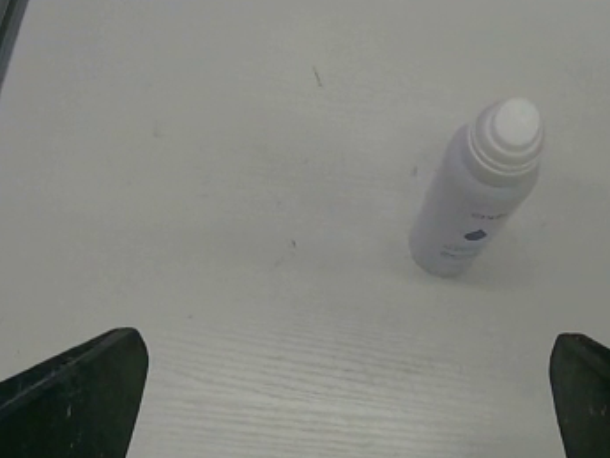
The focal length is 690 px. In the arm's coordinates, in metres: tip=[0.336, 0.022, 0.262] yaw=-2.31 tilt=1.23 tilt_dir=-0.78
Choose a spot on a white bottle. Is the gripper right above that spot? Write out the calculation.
White bottle: pixel (488, 168)
Where the gripper would land: (315, 447)
Error right in the image ≈ 0.064 m
Error up in the image ≈ 0.102 m
Image right, in the arm's axes = (cos(yaw), sin(yaw)) = (cos(-2.31), sin(-2.31)) = (-0.674, -0.739)
Image up, in the arm's axes = (-sin(yaw), cos(yaw)) = (0.739, -0.674)
Move = error right · image right + error up · image up = 0.064 · (-0.674, -0.739) + 0.102 · (0.739, -0.674) = (0.032, -0.116) m
New position = tip + move = (0.336, 0.022) + (0.032, -0.116) = (0.368, -0.094) m
Length of the move = √(0.032² + (-0.116)²) = 0.120 m
Lined up (within 0.02 m)? 0.120 ≥ 0.02, so no
